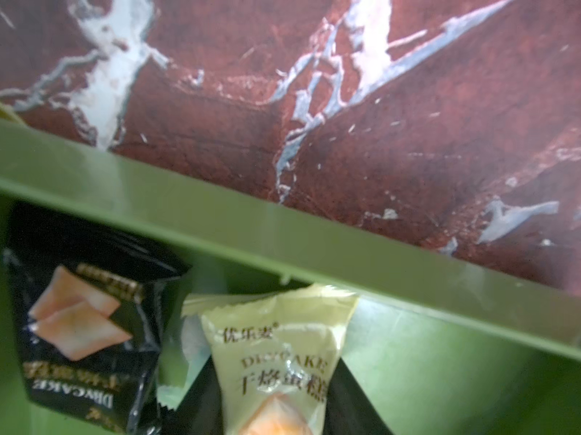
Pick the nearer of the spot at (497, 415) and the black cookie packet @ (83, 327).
The black cookie packet @ (83, 327) is the nearer one.

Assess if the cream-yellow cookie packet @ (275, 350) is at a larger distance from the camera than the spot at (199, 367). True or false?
False.

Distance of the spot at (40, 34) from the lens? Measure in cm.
Around 6.8 centimetres.

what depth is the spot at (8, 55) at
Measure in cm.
Depth: 7.0 centimetres.

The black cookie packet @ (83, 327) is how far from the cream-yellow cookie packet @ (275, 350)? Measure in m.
Somewhere around 0.058 metres.

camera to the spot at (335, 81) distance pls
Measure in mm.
It's roughly 75 millimetres from the lens.

